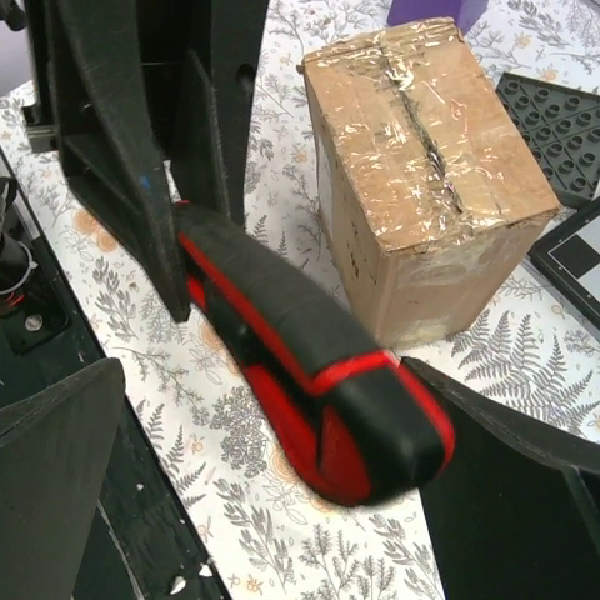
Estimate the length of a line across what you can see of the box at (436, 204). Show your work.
Actual span ≈ 23.5 cm
Edges: (377, 32), (476, 317)
Span in the image = √((476 − 377)² + (317 − 32)²) = 302 px
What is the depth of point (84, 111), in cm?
17.0
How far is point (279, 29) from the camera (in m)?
0.644
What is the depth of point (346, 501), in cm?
9.1
